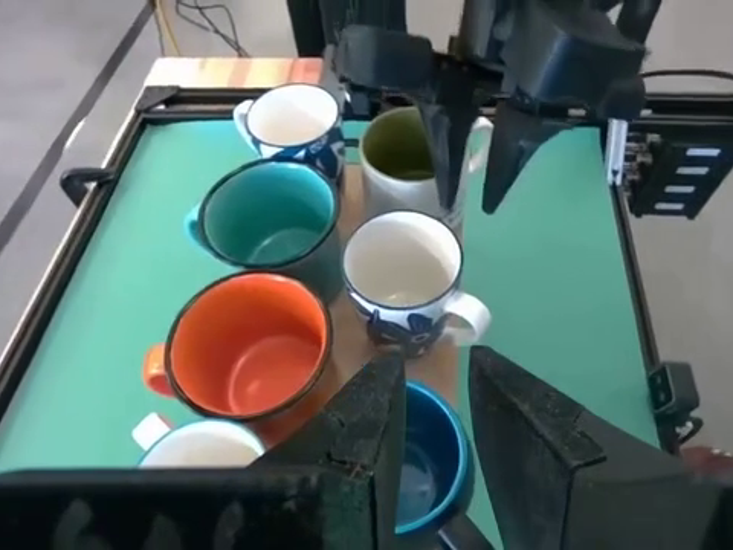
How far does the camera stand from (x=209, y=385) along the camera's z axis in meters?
0.370

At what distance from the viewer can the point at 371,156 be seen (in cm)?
45.7

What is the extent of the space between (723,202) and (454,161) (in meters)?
1.803

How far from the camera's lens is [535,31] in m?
0.235

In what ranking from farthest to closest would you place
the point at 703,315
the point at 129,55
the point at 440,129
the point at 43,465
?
the point at 129,55, the point at 703,315, the point at 43,465, the point at 440,129

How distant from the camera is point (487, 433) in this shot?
86mm

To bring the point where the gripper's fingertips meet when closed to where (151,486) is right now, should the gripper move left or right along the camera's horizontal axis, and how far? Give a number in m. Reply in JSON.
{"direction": "left", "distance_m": 0.031}

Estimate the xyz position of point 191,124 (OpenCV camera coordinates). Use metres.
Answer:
(-0.284, -0.246, 0.823)

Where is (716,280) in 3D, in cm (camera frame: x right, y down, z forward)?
(110.8, 1.7, 149.2)

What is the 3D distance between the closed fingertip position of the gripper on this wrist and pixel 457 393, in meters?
0.303

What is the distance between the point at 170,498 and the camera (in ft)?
0.117

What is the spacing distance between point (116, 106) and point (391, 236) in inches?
90.57

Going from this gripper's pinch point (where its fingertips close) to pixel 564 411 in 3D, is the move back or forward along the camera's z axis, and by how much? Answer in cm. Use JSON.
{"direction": "back", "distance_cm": 3.7}

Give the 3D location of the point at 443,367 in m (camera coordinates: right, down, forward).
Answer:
(0.065, 0.077, 0.408)

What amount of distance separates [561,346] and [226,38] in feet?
7.036

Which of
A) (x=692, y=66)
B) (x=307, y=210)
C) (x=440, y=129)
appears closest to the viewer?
(x=440, y=129)

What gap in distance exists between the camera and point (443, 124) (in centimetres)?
29.0

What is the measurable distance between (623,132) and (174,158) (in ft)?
2.184

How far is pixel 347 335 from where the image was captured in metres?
0.433

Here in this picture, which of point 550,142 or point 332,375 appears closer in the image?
point 332,375

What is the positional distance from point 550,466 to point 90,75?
2831mm

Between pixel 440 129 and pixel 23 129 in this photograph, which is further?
pixel 23 129

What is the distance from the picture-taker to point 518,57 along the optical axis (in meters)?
0.249

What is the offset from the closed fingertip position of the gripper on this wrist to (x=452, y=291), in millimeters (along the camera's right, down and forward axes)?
(42, -9, 218)

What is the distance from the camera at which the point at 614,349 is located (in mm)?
550

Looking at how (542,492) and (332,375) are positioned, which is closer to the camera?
(542,492)

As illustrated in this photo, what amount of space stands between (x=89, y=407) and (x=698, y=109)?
93.1cm
